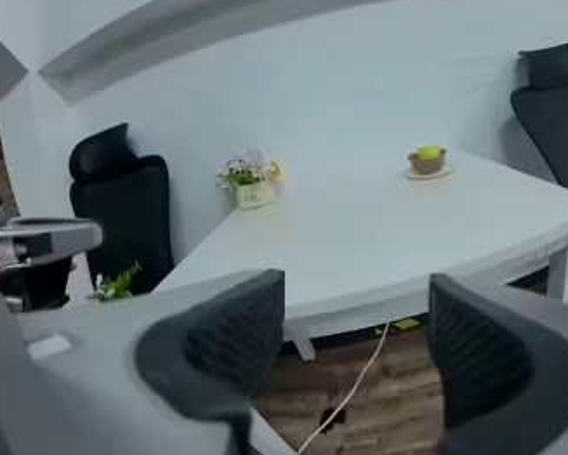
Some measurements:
<question>What's the z-distance of pixel (339,151) from the camera? No need to be exact. Tell me briefly.</question>
<answer>Pixel (339,151) sits about 33 inches away.</answer>
<question>Next, the distance between pixel (475,73) and pixel (146,191). No need to be exact. Tell me briefly.</question>
<answer>They're about 49 inches apart.</answer>
<question>What depth would a depth sensor at the camera report for pixel (150,92)? No need to be exact. Tell me briefly.</question>
<answer>About 35 inches from the camera.</answer>
